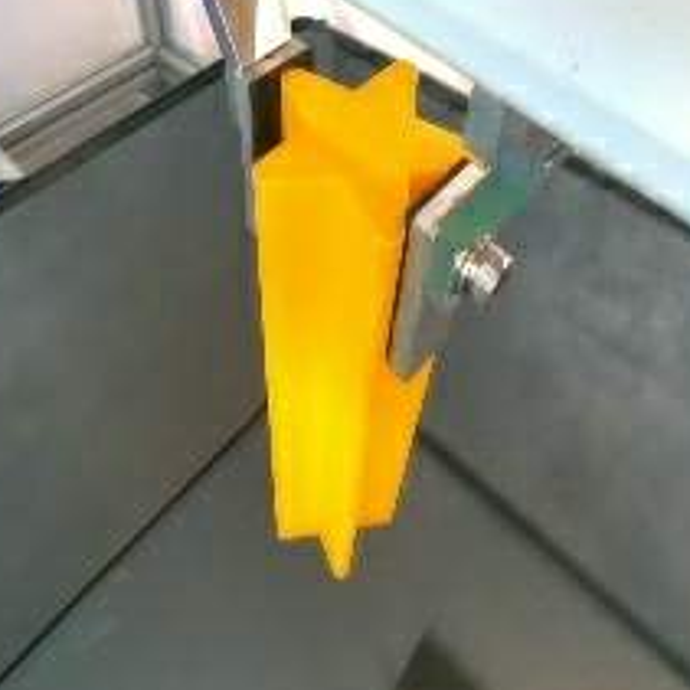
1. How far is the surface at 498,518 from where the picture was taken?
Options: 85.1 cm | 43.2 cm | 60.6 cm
43.2 cm
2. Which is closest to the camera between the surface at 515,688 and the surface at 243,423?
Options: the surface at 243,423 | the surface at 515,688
the surface at 515,688
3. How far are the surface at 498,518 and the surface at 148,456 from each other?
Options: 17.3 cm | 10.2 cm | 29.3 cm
29.3 cm
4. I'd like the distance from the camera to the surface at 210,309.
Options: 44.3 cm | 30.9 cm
44.3 cm
